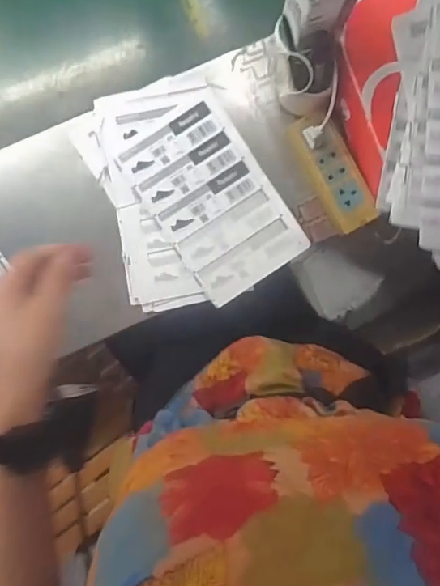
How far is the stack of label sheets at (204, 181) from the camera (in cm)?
63.0
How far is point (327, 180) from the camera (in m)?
0.62
